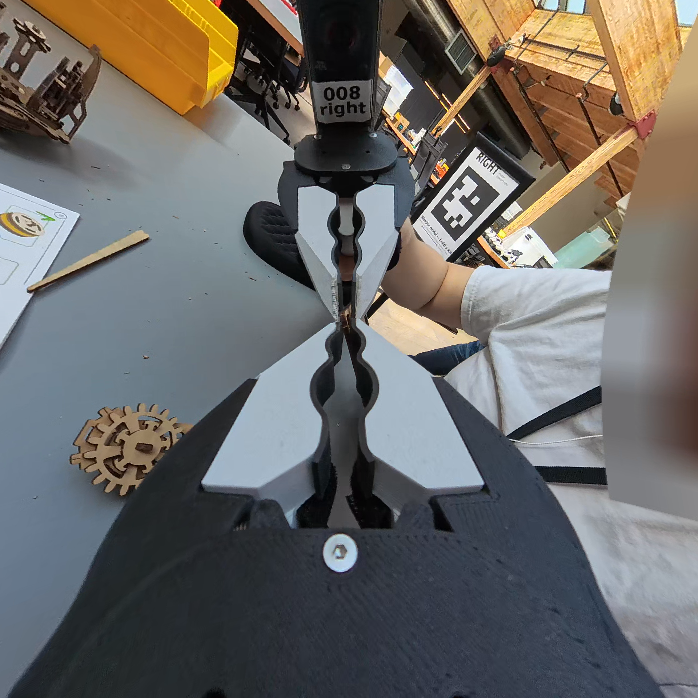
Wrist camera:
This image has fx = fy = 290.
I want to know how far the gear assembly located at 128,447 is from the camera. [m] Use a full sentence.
The camera sees the gear assembly located at 128,447 at a depth of 0.142 meters.
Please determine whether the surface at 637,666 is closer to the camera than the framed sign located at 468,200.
Yep.
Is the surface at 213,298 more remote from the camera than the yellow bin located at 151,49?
Nope.
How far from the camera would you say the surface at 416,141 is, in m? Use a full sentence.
The distance between the lens and the surface at 416,141 is 4.195 meters.
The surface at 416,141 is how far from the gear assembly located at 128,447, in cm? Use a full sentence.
Measured in 3D, the distance from the gear assembly located at 128,447 to the surface at 416,141 is 516.9 centimeters.
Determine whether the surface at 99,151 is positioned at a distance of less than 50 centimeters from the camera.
Yep.
